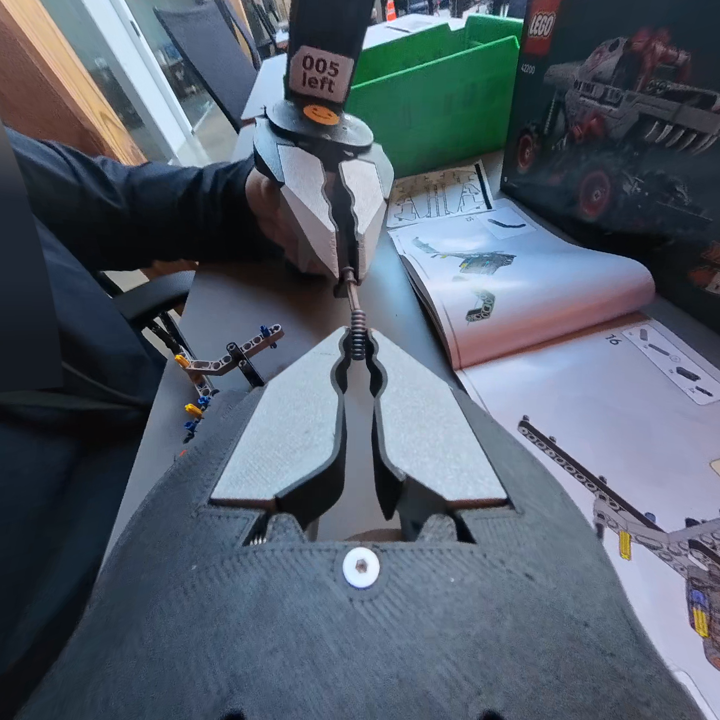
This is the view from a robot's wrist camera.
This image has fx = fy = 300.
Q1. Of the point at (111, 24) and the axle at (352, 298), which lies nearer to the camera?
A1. It's the axle at (352, 298).

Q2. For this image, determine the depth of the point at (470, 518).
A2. The depth is 61 mm.

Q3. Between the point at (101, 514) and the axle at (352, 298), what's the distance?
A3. 240 mm or so.

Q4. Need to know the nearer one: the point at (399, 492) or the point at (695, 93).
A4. That's the point at (399, 492).

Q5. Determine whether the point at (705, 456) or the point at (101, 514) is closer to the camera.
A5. It's the point at (705, 456).

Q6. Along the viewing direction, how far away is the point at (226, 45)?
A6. I'd say 1154 mm.

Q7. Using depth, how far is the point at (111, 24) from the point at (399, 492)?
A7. Just about 5468 mm.

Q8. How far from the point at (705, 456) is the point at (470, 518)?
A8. ~162 mm

